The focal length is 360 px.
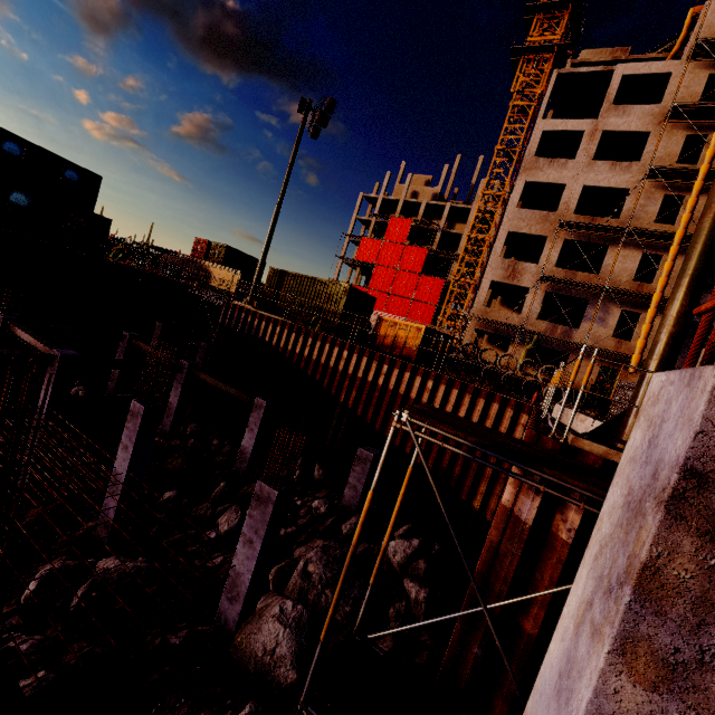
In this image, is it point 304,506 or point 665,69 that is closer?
point 304,506

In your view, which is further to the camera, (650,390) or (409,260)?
(409,260)

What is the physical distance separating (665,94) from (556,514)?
33.2 meters

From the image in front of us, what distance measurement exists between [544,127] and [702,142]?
1020 centimetres

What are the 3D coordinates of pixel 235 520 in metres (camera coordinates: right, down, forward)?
(-3.97, 5.28, 11.61)

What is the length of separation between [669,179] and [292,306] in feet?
85.8

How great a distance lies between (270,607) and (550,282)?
27.0 meters

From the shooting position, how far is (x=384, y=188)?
60406 millimetres

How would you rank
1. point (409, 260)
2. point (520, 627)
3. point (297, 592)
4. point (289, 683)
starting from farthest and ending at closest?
point (409, 260) → point (297, 592) → point (289, 683) → point (520, 627)

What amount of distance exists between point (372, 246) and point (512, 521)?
57.0 m

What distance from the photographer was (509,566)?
16.6 ft

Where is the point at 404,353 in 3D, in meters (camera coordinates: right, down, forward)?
(2.10, -0.17, 15.82)

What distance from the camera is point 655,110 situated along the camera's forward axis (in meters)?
24.4

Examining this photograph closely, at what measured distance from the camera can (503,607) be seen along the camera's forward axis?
509 cm

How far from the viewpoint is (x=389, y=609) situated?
905 cm

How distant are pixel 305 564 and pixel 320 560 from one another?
0.40 metres

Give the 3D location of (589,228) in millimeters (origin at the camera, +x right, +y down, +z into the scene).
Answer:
(16170, -9001, 24938)

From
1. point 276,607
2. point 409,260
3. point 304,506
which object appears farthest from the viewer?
point 409,260

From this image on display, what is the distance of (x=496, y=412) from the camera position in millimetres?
12742

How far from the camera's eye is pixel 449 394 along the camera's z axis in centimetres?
1366

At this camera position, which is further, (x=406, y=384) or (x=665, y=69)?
(x=665, y=69)

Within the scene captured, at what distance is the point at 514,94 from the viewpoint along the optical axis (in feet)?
129

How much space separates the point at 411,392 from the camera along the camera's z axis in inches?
563
